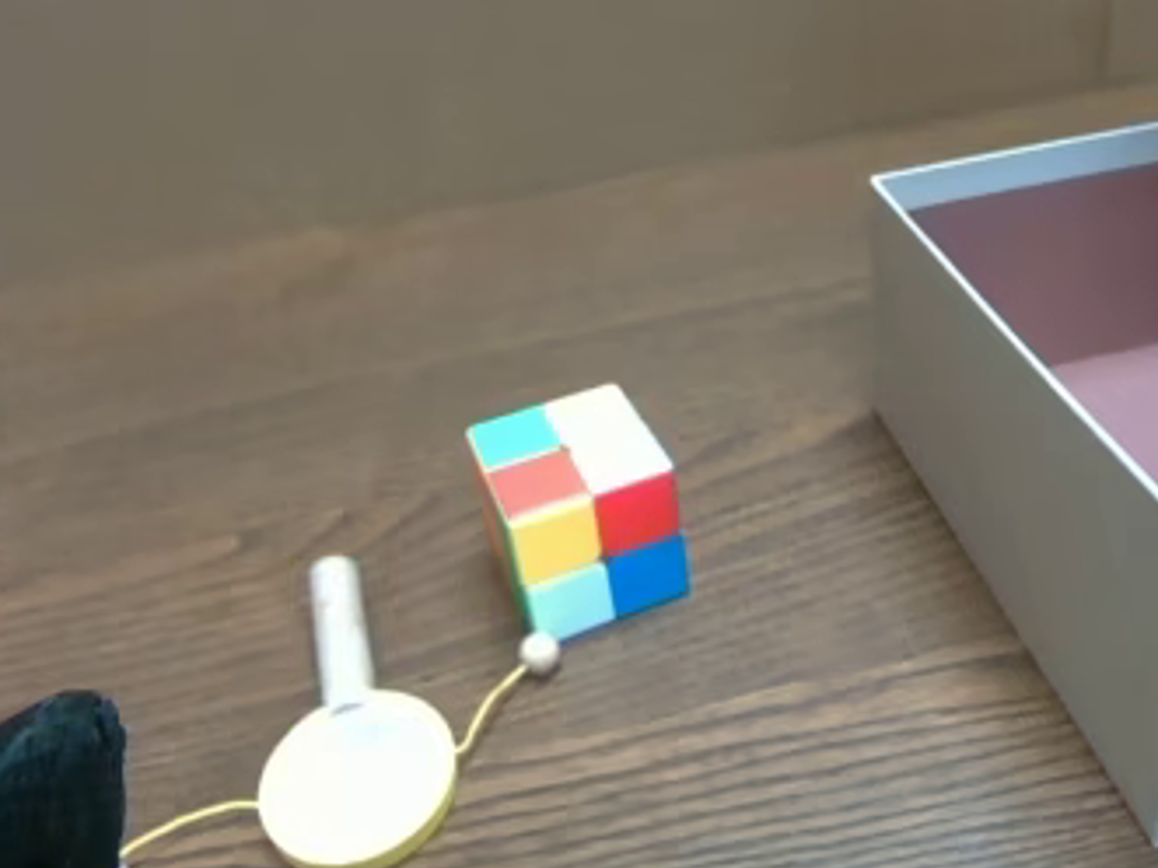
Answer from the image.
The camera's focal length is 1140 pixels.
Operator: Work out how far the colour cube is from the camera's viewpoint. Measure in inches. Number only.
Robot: 13
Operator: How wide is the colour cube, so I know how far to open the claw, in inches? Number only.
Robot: 2
